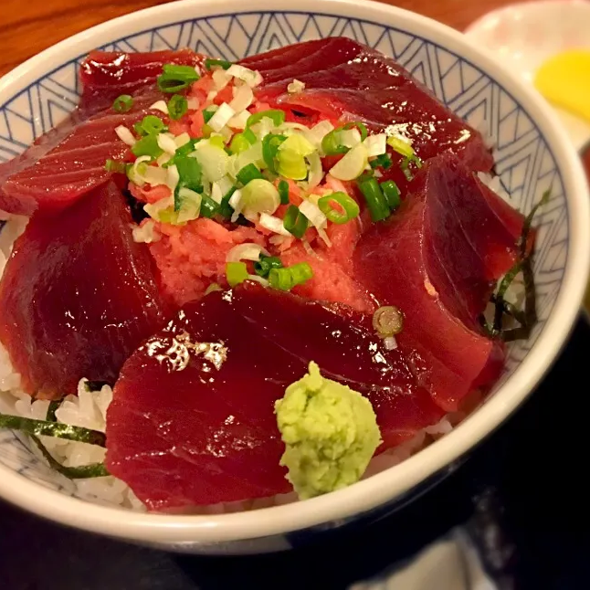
The raw tuna slice @ 240,389 lies at a distance from the white ceramic plate @ 588,32 of about 28.4 cm.
In the comparison between the white ceramic plate and the raw tuna slice @ 240,389, the closer to the camera is the raw tuna slice.
The raw tuna slice @ 240,389 is approximately 4.6 cm in width.
